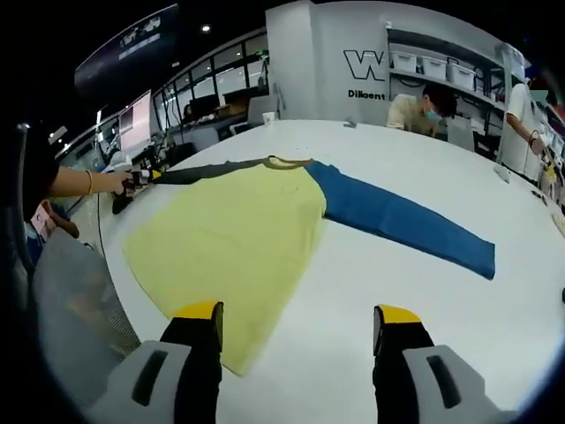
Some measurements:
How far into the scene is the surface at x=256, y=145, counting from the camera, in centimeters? 66.3
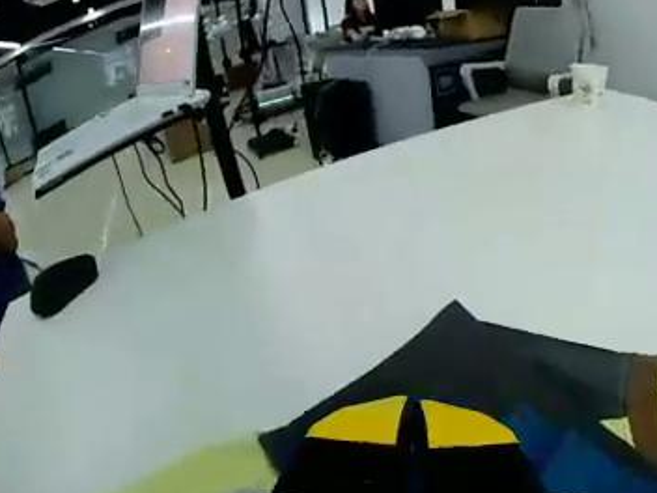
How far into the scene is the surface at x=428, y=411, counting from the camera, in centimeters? 10.4
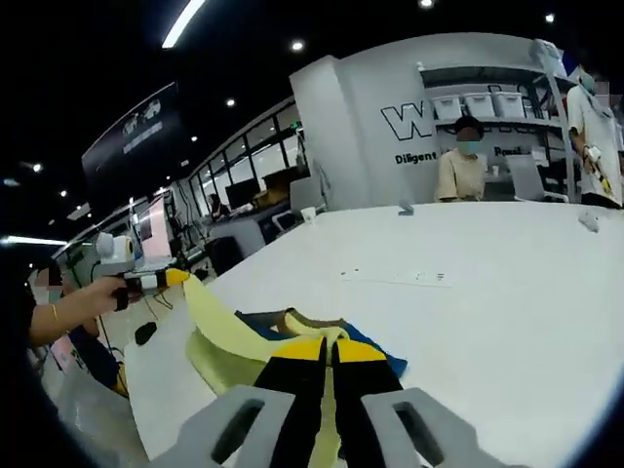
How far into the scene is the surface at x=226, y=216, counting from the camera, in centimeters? 269.4
